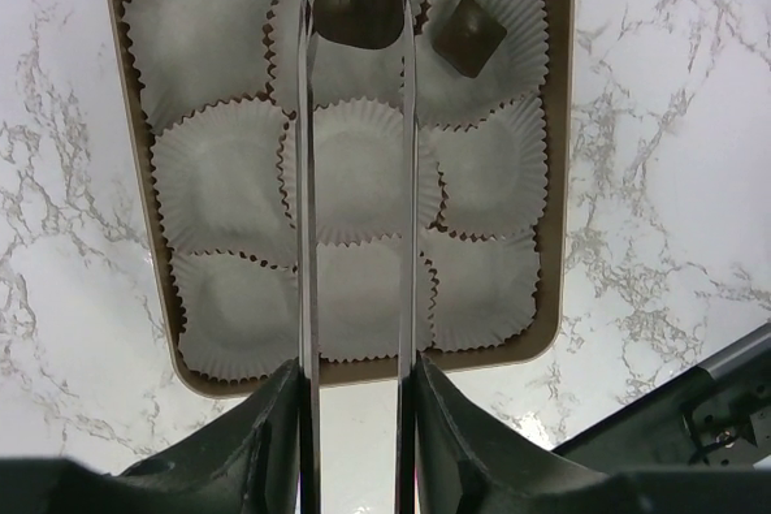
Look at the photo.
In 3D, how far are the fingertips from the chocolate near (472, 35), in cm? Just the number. 18.3
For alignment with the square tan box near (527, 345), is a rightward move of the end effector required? Yes.
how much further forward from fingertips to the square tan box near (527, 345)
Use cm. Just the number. 7.1
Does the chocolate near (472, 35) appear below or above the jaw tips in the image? Above.
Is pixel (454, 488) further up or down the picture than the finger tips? Down.
